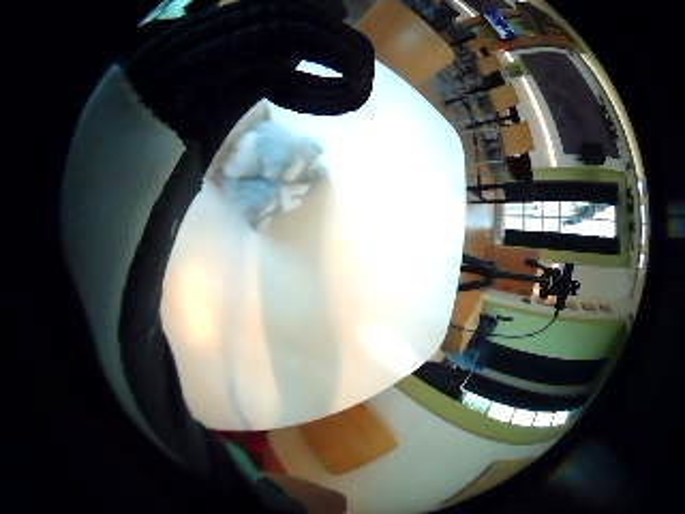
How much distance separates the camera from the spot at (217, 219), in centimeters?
approximately 12.9 centimeters
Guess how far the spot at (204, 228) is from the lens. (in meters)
approximately 0.123 meters
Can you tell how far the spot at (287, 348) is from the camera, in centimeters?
approximately 18.2 centimeters
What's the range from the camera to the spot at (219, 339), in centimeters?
approximately 13.6 centimeters
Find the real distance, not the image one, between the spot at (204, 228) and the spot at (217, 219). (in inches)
approximately 0.6 inches
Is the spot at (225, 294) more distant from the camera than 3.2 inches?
yes
